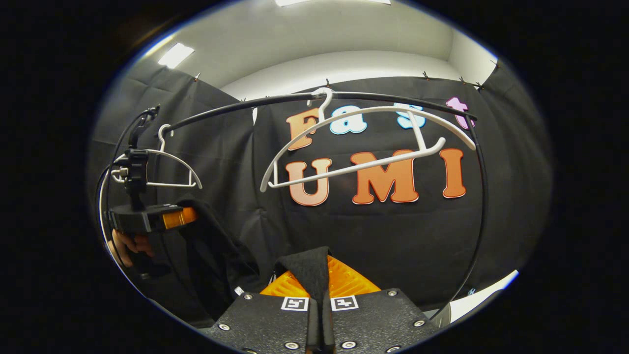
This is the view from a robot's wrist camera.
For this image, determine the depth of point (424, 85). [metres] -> roughly 0.722 m
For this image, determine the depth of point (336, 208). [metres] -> roughly 0.936 m
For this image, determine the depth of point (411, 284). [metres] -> roughly 0.635 m
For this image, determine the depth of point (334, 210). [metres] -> roughly 0.941 m
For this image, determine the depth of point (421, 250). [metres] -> roughly 0.674 m
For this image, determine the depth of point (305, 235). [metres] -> roughly 0.997 m
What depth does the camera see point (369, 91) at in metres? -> roughly 0.908 m
